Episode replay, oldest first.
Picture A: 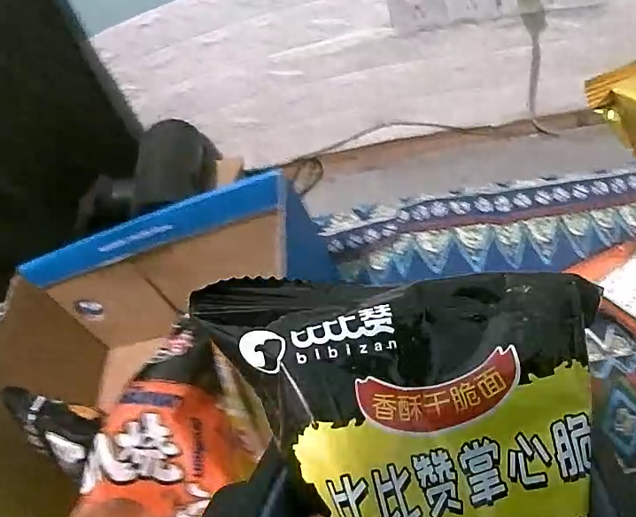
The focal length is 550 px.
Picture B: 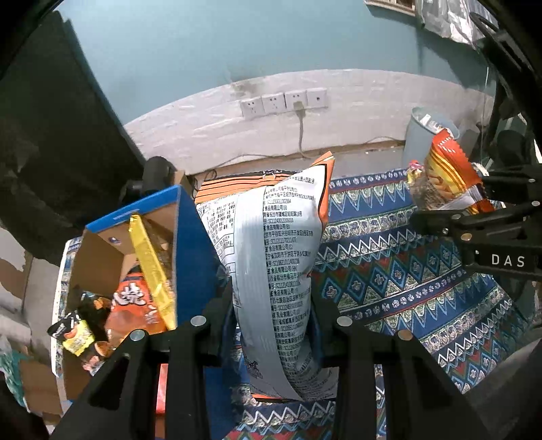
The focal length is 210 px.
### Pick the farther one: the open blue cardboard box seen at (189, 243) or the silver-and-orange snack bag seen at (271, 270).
open blue cardboard box

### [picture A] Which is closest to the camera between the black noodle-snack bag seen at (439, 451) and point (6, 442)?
black noodle-snack bag seen at (439, 451)

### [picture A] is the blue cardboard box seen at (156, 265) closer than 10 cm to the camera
No.

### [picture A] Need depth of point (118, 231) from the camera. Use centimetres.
33.7

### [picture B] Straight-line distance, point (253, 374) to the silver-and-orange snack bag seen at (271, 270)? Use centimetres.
5.9

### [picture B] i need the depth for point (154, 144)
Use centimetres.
76.4

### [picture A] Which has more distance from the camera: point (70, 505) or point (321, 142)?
point (321, 142)

